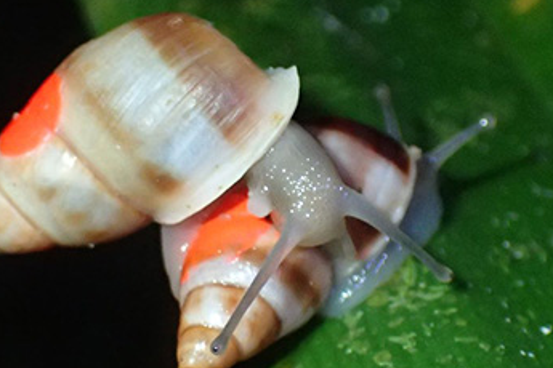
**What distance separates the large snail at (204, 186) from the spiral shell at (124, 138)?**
0.5 centimetres

